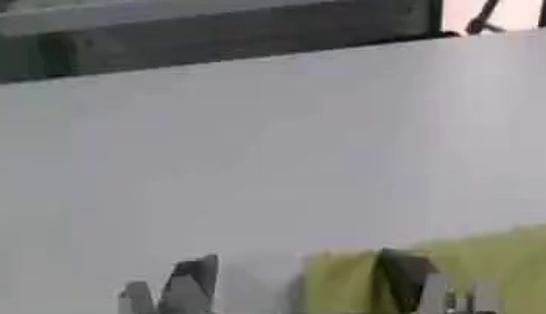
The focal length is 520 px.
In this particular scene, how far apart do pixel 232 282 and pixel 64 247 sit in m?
0.089

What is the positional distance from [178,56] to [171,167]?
3.210ft

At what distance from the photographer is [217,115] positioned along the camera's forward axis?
0.358m

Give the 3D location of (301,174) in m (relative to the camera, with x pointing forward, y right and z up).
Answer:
(0.291, 0.016, -0.010)

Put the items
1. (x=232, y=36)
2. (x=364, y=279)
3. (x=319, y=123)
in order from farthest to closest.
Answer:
1. (x=232, y=36)
2. (x=319, y=123)
3. (x=364, y=279)

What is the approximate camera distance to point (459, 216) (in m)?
0.252

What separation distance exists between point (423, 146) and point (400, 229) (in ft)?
0.254

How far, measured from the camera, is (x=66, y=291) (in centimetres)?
22.7

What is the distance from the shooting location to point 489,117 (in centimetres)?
33.1

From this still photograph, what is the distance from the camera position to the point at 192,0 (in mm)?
877

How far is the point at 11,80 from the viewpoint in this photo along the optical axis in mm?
916

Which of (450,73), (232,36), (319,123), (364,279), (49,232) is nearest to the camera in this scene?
(364,279)

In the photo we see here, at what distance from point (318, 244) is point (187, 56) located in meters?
1.060

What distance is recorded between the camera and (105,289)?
227 millimetres

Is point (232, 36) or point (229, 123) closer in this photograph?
point (229, 123)

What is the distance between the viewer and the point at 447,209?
0.849 ft

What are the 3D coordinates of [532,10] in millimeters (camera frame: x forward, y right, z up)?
(1262, 646, 366)

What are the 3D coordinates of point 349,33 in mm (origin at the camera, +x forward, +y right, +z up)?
(1266, 188, 307)

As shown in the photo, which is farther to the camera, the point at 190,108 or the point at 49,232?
the point at 190,108

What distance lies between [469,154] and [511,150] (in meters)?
0.026

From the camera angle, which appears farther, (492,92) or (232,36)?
(232,36)

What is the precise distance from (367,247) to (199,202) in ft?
0.303

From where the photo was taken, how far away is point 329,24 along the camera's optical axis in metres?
1.248
